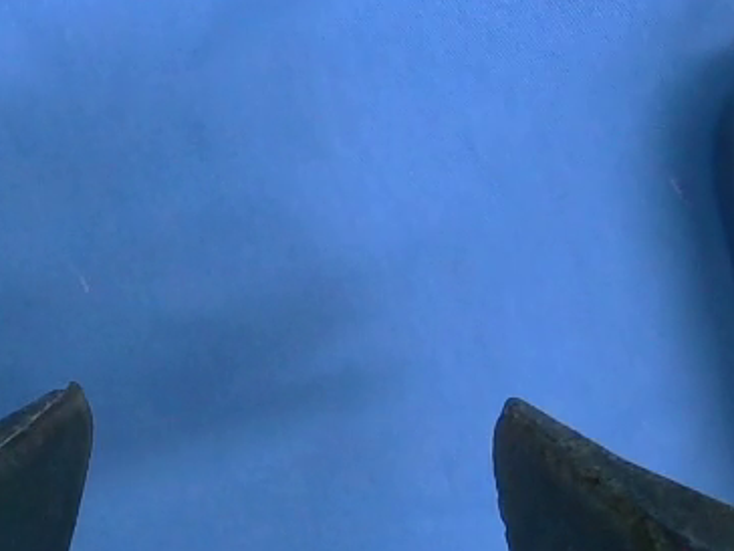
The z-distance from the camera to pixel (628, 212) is 19.9 centimeters.
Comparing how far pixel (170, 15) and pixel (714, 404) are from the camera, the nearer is pixel (170, 15).
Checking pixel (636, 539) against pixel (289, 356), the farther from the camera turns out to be pixel (289, 356).
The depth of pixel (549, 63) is 18.9 centimeters.
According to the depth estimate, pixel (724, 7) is 19.3 centimeters from the camera.
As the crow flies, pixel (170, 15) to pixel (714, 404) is 16.7 centimeters.
